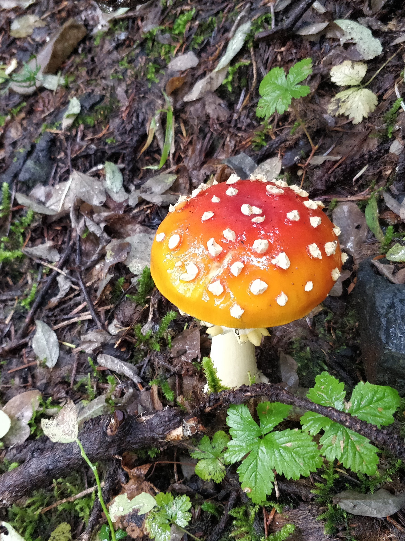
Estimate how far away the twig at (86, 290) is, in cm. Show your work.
Endpoints: (76, 236), (103, 329)
Physical size: about 7.7 cm
Size in the image = sqrt((103 - 76)^2 + (329 - 236)^2) = 97 px
Focal length: about 550 px
Distance = focal length * physical size / size in the image = 550 * 7.7 / 97 = 43.7 cm
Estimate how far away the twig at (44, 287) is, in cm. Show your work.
Endpoints: (75, 234), (17, 339)
Physical size: about 10.3 cm
Size in the image = sqrt((75 - 17)^2 + (339 - 234)^2) = 120 px
Distance = focal length * physical size / size in the image = 550 * 10.3 / 120 = 47.2 cm
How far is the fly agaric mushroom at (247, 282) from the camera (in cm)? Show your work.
Endpoints: (295, 185), (223, 385)
Physical size: about 14.5 cm
Size in the image = sqrt((295 - 223)^2 + (385 - 185)^2) = 213 px
Distance = focal length * physical size / size in the image = 550 * 14.5 / 213 = 37.4 cm
